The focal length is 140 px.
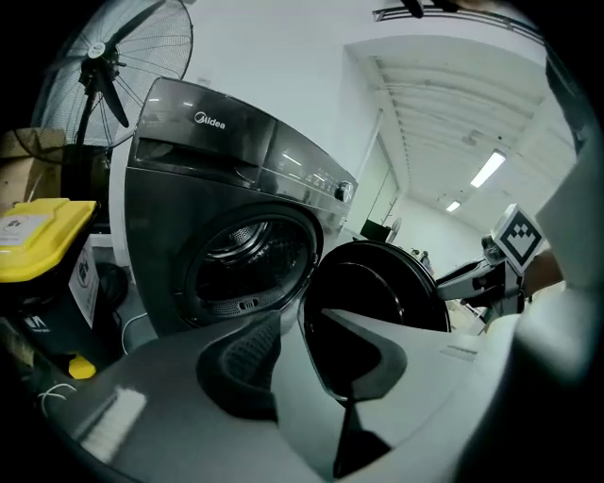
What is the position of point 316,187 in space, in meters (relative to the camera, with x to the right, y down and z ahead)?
(0.035, -0.130, 0.328)

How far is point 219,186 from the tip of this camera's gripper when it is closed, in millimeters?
216

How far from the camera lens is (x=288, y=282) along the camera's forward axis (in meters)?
0.551

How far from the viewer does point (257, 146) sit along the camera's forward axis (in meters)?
0.203

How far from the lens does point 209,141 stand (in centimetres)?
15.9

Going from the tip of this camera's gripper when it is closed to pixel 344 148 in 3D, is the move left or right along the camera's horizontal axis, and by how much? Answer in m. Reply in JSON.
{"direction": "right", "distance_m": 0.481}

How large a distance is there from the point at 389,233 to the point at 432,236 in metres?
3.857

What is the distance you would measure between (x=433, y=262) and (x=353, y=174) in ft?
14.917

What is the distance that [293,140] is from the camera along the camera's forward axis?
0.235m

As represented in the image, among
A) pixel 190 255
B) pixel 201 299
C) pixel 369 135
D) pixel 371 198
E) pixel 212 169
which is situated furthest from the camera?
pixel 371 198

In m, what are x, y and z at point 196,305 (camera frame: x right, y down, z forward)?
(-0.269, 0.164, 0.298)

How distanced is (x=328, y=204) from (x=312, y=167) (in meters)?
0.127

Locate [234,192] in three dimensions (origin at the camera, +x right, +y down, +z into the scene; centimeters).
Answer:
(-11.3, -8.1, 21.9)

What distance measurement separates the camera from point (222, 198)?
0.694ft

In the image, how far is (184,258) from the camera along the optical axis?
21.8 cm

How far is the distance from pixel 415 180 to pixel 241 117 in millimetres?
5217

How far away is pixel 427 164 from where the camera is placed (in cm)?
245.3

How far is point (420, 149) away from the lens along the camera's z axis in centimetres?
213.8

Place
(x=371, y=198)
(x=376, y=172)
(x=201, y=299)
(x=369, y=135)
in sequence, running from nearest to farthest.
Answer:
1. (x=201, y=299)
2. (x=369, y=135)
3. (x=376, y=172)
4. (x=371, y=198)

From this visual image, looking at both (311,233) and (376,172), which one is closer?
(311,233)

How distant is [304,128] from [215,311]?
133.3 centimetres

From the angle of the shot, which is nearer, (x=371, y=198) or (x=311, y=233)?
(x=311, y=233)

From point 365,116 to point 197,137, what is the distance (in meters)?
2.134

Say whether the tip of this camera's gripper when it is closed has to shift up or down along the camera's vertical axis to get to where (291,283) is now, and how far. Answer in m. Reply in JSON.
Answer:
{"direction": "down", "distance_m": 0.115}

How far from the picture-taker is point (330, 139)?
1225 mm

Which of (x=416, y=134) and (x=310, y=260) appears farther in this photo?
(x=416, y=134)

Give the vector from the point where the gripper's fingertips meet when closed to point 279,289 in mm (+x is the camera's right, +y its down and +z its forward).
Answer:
(-96, 137, 435)
